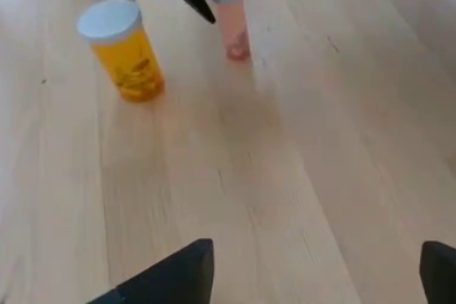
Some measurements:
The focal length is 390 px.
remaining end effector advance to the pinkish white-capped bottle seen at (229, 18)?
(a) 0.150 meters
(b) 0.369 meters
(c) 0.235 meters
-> c
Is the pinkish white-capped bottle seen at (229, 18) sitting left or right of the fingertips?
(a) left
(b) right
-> a
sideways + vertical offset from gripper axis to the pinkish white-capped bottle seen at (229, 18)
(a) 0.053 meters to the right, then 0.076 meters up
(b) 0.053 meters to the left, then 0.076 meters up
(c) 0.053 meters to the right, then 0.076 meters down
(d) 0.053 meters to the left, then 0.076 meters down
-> b
